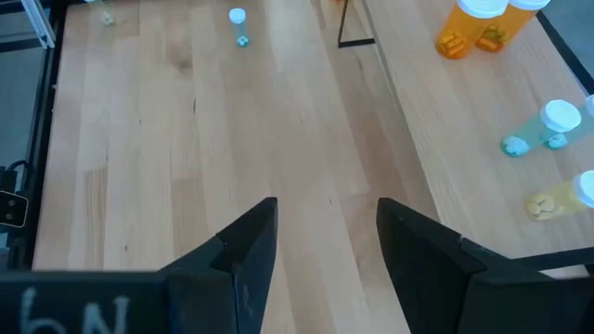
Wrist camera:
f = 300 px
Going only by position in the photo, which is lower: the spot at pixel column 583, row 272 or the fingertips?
the spot at pixel column 583, row 272
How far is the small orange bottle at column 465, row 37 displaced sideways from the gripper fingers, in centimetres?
right 17.3 cm
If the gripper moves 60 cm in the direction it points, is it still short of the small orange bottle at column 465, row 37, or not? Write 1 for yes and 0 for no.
0
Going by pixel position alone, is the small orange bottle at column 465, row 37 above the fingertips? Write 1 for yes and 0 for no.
1
